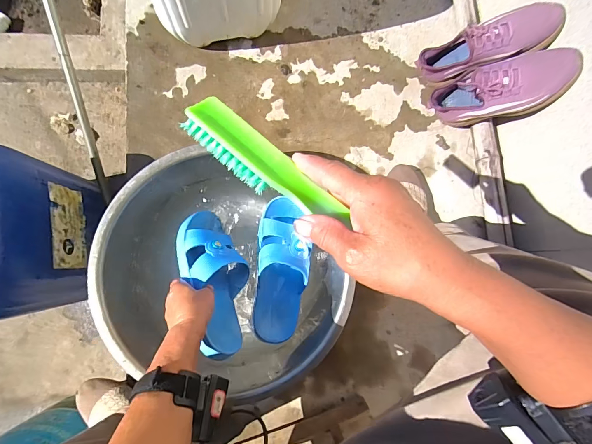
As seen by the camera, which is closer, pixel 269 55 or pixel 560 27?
pixel 560 27

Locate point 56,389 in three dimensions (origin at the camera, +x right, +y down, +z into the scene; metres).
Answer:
(-0.623, 0.435, 0.847)

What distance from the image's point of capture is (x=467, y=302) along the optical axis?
0.628ft

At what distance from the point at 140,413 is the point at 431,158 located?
677 millimetres

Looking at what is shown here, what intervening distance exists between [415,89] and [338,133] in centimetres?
20.6

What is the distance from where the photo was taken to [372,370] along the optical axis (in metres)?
0.661

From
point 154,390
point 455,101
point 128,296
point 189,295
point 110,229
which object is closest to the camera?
point 154,390

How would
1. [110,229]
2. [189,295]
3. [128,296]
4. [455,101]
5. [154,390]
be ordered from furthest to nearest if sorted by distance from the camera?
[455,101], [128,296], [110,229], [189,295], [154,390]

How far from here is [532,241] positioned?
2.123 ft

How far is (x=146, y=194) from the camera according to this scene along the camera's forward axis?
551mm

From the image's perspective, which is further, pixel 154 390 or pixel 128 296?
pixel 128 296

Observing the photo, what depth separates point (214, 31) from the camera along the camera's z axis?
0.641 metres

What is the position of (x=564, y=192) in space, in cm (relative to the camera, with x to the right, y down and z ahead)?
(47.1, -5.2, 57.3)

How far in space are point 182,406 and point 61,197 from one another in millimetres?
529

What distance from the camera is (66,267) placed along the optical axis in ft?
2.105

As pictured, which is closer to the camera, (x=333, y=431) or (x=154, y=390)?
(x=154, y=390)

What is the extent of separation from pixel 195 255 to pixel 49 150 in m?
0.690

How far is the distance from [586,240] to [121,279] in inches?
30.88

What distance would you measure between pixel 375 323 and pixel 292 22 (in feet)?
2.240

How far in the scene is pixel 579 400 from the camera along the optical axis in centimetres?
19.8

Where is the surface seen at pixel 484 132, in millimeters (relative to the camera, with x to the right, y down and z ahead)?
(391, -187, 677)

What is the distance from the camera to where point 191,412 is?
1.131 feet

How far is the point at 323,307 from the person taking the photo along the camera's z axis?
63.2 centimetres
